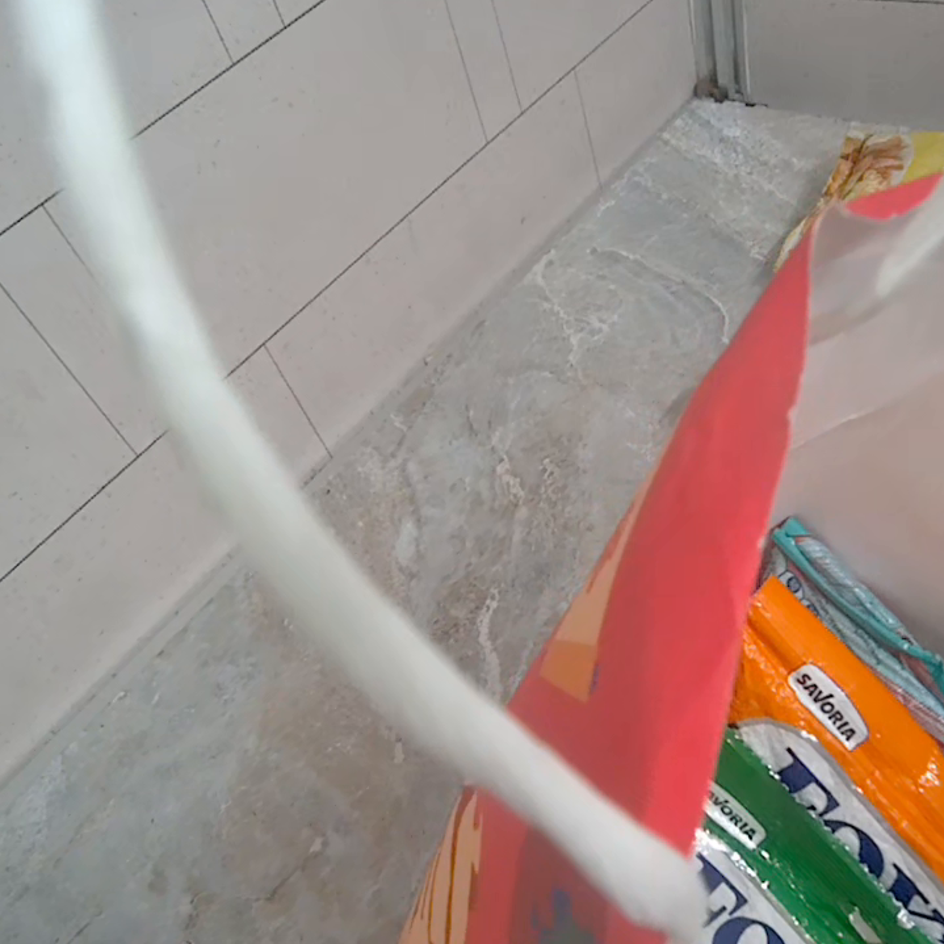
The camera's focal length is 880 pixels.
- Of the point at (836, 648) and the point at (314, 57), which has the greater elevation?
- The point at (314, 57).
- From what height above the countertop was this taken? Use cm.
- 35.4 cm.
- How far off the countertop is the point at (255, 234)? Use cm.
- 11.4 cm.
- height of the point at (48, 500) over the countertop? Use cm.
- 7.2 cm.
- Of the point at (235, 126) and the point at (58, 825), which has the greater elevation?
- The point at (235, 126).
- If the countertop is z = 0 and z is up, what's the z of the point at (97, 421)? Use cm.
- 8.8 cm.
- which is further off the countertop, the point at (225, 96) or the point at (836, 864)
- The point at (225, 96).
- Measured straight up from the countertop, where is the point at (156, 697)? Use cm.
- 0.0 cm.
